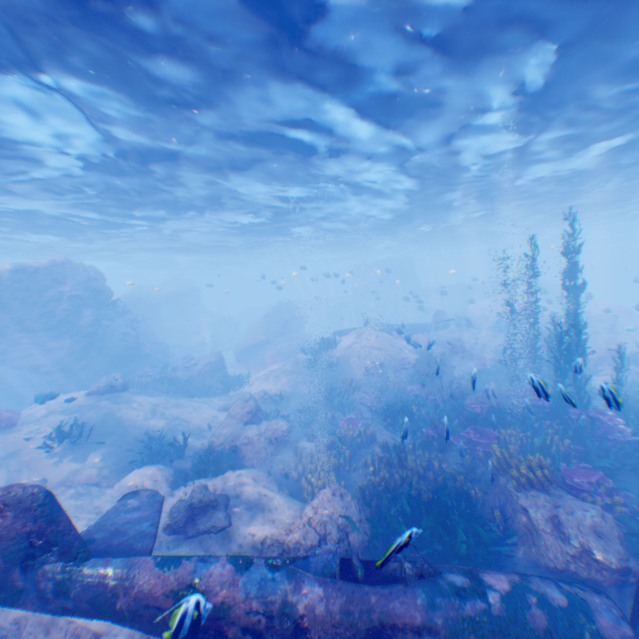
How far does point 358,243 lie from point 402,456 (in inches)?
1309

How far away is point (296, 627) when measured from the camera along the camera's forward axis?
489 cm

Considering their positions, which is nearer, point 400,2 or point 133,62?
point 400,2

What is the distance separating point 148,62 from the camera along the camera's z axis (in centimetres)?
837

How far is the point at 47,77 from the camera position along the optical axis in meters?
8.64

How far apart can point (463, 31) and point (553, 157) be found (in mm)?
12384

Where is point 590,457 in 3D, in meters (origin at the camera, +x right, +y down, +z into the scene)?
(8.00, 4.08, 9.43)

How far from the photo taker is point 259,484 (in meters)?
9.58

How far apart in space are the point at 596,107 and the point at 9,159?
23184 millimetres

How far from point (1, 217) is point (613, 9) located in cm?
3003

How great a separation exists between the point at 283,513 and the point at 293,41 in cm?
1206

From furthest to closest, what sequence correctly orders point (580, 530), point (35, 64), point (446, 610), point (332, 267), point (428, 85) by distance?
point (332, 267) → point (428, 85) → point (35, 64) → point (580, 530) → point (446, 610)

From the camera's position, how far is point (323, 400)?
16875 millimetres

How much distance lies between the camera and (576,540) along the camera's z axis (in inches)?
267

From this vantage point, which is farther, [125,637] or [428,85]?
[428,85]

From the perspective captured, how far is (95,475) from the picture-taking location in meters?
11.1

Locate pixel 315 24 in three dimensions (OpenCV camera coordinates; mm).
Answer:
(-106, -6987, 7566)

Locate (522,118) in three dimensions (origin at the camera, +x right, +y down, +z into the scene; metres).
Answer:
(8.01, -7.93, 12.59)

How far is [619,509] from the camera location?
795cm

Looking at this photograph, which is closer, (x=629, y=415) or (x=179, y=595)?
(x=179, y=595)

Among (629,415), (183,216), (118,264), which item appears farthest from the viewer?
(118,264)

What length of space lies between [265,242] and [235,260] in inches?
593

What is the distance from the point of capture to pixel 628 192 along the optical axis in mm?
25094
